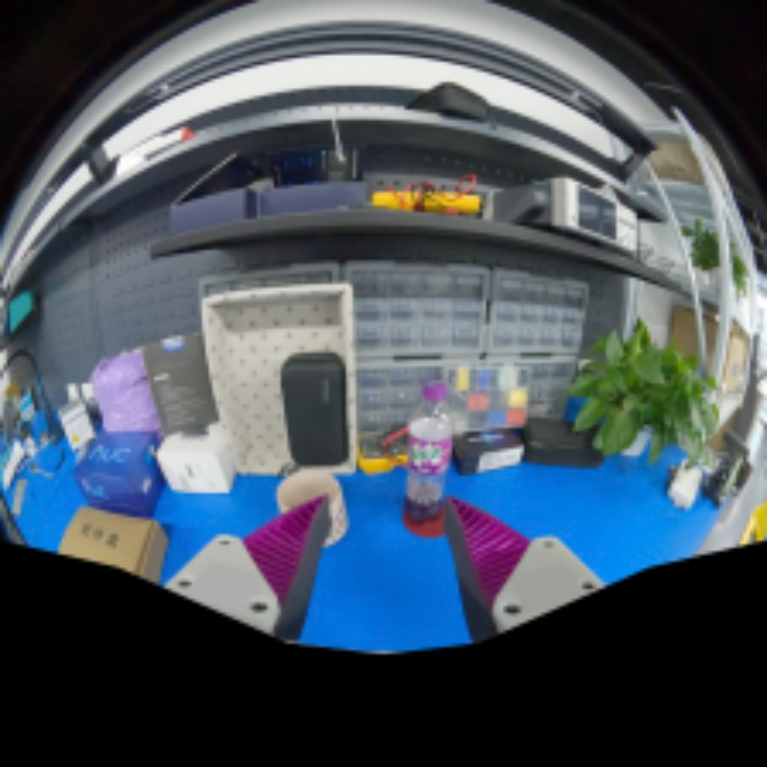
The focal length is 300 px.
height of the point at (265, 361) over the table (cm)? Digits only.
21.1

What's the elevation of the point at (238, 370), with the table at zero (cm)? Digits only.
19.6

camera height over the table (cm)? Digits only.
38.6

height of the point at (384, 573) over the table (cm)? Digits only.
0.0

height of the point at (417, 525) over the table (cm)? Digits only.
0.0

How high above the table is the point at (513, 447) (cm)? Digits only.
4.8

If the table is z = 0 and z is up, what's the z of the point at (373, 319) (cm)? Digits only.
27.7

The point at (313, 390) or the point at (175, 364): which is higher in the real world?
point at (175, 364)

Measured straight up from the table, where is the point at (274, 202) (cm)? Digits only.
50.0

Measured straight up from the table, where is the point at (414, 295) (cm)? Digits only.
32.1

